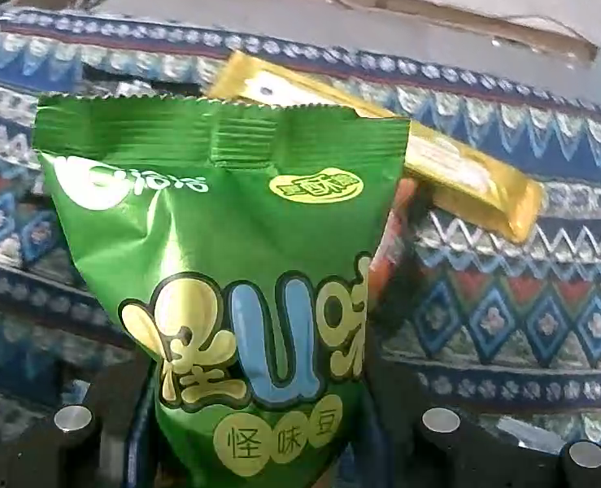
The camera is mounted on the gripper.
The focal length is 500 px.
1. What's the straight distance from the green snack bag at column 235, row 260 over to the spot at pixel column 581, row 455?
Somewhere around 6.7 centimeters.
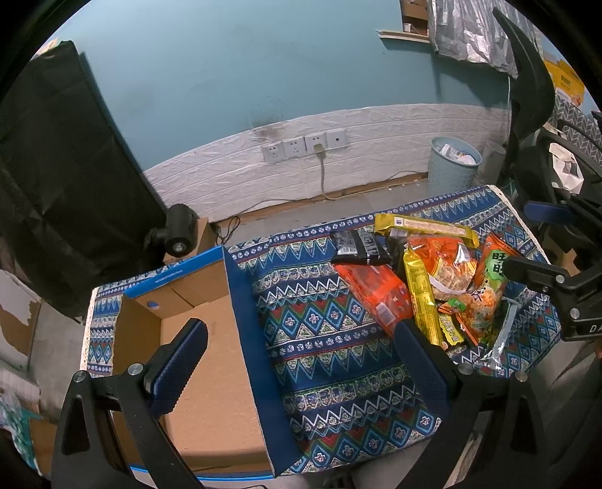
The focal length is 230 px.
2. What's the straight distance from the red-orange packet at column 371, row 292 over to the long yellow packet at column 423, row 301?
Somewhere around 7.8 centimeters.
